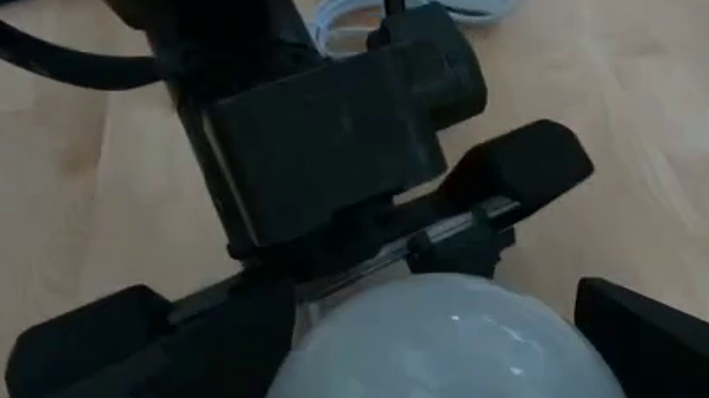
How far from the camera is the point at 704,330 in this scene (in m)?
0.076

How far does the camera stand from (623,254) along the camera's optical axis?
0.808ft

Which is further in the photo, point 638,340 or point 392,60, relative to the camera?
point 392,60

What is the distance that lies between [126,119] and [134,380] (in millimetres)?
274

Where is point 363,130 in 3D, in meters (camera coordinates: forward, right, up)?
(0.116, 0.002, 0.015)

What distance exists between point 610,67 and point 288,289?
0.950 feet

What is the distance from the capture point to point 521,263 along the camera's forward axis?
0.809 feet

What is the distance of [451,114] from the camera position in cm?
12.8

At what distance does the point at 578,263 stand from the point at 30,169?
0.287m

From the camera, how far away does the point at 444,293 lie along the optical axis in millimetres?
81

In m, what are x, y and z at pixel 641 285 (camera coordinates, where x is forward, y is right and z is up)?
(0.237, 0.133, -0.040)

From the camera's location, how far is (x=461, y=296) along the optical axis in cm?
8.1

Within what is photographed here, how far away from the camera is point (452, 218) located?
17.7 centimetres

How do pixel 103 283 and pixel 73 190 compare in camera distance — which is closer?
pixel 103 283

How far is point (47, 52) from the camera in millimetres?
169

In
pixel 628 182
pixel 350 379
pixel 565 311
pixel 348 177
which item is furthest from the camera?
pixel 628 182

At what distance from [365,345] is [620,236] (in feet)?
0.712

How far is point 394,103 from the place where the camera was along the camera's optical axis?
4.63 inches

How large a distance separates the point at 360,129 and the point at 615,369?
68 mm

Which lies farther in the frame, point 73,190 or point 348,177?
point 73,190

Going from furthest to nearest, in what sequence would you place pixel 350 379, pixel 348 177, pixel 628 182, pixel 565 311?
pixel 628 182 → pixel 565 311 → pixel 348 177 → pixel 350 379

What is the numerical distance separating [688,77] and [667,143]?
0.193 feet

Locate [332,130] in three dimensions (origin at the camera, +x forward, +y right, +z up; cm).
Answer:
(11.6, -0.5, 1.5)
